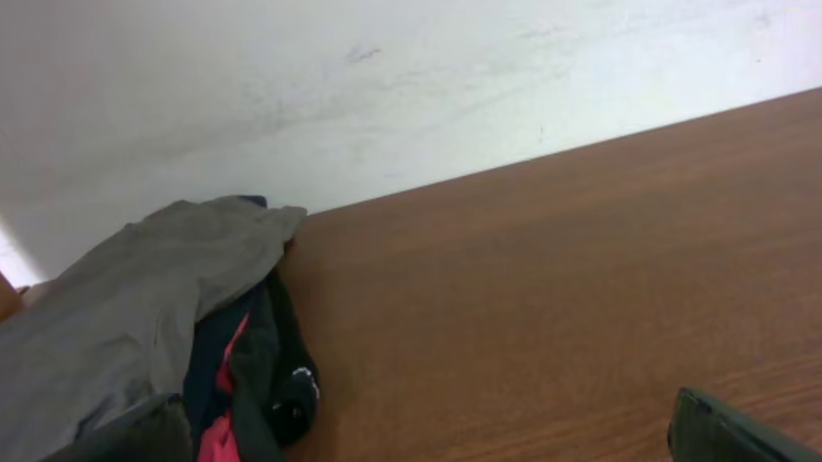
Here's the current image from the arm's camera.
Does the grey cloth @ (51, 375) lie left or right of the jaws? Left
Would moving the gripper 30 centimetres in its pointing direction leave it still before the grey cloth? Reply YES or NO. NO
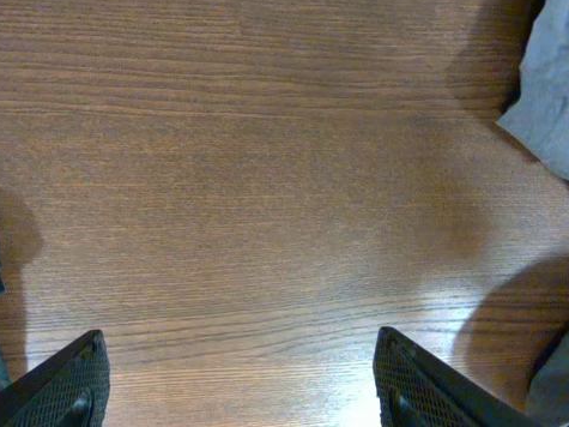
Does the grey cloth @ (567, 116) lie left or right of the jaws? Right
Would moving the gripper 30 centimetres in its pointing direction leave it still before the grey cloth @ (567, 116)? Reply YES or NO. NO
